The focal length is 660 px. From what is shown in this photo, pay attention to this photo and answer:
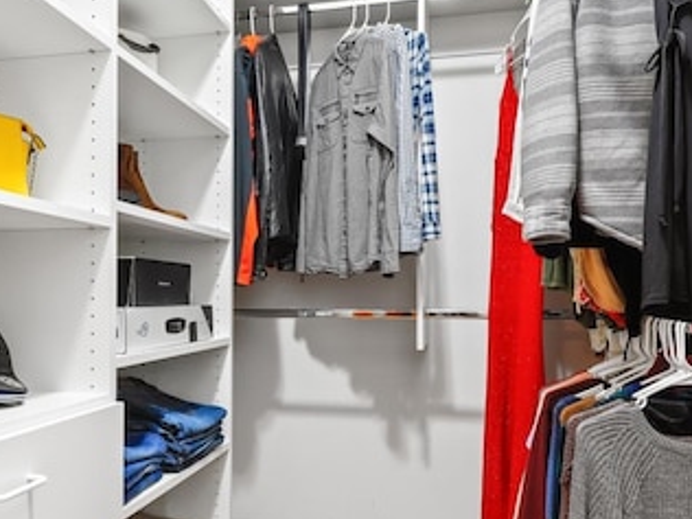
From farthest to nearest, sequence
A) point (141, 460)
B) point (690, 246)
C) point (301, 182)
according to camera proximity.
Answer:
1. point (301, 182)
2. point (141, 460)
3. point (690, 246)

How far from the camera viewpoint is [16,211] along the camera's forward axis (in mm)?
941

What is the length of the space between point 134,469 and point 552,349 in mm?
1377

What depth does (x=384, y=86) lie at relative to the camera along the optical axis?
1.90 metres

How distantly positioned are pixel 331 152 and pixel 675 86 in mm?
1229

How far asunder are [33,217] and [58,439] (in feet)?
1.14

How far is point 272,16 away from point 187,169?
0.72 m

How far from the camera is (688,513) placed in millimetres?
1017

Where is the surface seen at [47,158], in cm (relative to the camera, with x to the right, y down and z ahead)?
(-54, -18, 115)

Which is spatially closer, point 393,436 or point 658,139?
point 658,139

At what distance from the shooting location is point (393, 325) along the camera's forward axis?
7.28ft

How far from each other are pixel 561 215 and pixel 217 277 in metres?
1.09

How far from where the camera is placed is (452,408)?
2.17m

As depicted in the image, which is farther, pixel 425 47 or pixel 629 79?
pixel 425 47

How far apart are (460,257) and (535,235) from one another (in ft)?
4.20

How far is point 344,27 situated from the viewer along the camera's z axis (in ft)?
7.42

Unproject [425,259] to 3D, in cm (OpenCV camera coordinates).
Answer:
(26, 0, 221)

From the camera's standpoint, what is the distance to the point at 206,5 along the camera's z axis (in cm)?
162

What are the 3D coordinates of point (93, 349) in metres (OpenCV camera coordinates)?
(-0.44, 0.16, 1.12)

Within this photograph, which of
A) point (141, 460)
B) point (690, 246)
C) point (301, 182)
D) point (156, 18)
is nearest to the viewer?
point (690, 246)

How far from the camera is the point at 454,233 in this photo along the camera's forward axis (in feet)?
7.20

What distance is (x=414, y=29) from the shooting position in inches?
87.2

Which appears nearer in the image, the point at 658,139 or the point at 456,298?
the point at 658,139
